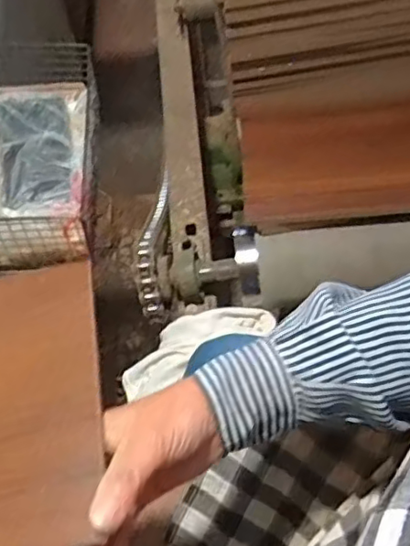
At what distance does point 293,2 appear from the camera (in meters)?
0.744

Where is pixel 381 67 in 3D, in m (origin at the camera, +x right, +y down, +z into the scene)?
(0.243, -0.283, 0.844)

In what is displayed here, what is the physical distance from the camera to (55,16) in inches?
65.77

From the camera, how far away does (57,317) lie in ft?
1.406

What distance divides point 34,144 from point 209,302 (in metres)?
0.288

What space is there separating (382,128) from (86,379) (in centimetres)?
55.2

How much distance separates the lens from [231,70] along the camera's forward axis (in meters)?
0.815

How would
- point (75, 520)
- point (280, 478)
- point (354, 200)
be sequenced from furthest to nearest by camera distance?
point (354, 200)
point (280, 478)
point (75, 520)

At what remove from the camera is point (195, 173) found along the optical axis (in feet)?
3.034

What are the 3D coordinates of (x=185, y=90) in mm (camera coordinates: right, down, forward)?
(-31, -305, 1050)

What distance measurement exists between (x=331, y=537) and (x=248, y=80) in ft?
1.877

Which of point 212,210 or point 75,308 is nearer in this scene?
point 75,308

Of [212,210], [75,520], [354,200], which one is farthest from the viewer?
[212,210]

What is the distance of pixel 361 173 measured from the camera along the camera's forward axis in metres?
0.749

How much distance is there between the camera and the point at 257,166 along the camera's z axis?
771 millimetres

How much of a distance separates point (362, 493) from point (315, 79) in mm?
548

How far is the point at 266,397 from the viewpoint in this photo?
41.2 centimetres

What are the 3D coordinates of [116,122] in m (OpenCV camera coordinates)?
(-0.267, -0.464, 1.957)

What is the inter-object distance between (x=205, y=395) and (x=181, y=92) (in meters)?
0.743

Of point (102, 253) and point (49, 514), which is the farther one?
point (102, 253)

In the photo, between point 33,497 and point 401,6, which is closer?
point 33,497

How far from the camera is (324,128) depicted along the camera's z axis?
0.817 m

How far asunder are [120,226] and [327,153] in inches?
37.43
